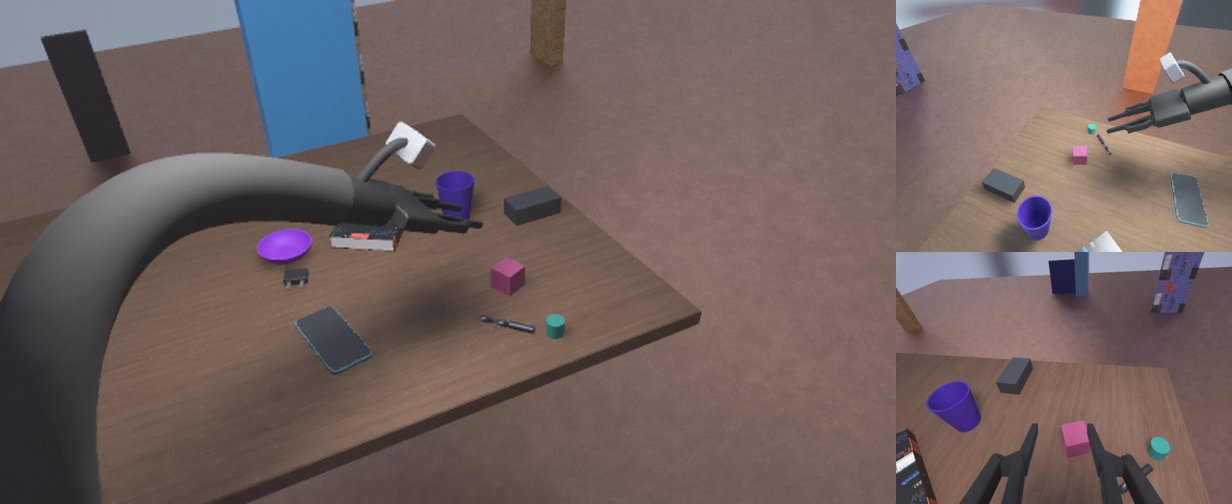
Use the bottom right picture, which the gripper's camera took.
depth from camera for the cylinder
Answer: 27.8 cm.
Determine whether the block at 1076,439 is within 30 cm of the end-effector fingertips. (Y/N)
Answer: Y.
Would you say the cylinder is left or right of the gripper?
Answer: Right.
Gripper frame: the cylinder's up/down offset from the tool axis?
Answer: Down 8.5 cm.
In the approach direction, what's the distance between the fingertips and the cup?
Answer: 14.4 cm.
